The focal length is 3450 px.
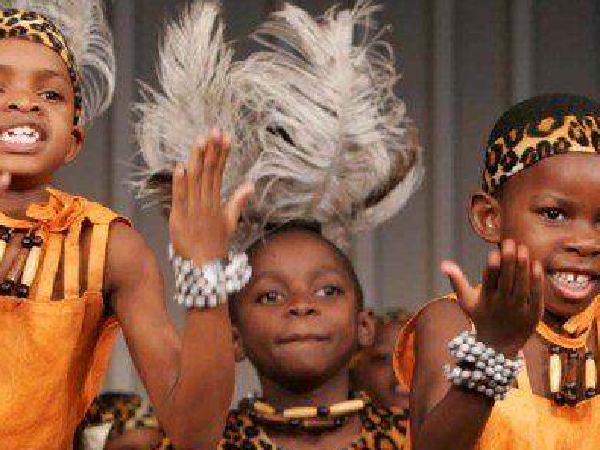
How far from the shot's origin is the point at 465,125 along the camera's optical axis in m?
12.0

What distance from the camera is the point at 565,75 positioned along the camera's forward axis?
1213 cm

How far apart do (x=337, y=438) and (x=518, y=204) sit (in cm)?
209

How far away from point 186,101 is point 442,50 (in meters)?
4.27

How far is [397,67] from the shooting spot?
11992 mm

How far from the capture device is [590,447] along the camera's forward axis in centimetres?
583

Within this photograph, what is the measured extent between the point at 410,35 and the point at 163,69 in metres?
4.29

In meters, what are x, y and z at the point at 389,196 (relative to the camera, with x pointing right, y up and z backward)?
(0.21, 0.07, -8.09)

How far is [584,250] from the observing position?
19.1 ft

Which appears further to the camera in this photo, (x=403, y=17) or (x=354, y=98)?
(x=403, y=17)

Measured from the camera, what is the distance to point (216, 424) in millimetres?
5474

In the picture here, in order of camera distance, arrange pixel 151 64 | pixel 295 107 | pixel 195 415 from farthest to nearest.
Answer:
pixel 151 64 > pixel 295 107 > pixel 195 415

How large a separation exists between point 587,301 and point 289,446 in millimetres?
2120

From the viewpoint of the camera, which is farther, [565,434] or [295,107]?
[295,107]

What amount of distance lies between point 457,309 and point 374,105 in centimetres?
195

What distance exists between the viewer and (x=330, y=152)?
7.90m

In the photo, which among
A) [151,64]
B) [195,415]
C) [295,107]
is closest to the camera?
[195,415]

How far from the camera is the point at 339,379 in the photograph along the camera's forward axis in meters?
7.99

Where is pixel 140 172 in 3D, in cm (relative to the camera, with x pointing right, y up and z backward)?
(-37, 12, -794)

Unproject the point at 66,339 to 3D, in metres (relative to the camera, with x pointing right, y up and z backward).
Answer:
(-0.38, -0.19, -5.70)

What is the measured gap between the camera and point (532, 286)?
5.11 metres

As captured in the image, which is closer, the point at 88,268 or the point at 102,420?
the point at 88,268

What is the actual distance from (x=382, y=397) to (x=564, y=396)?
3184 millimetres
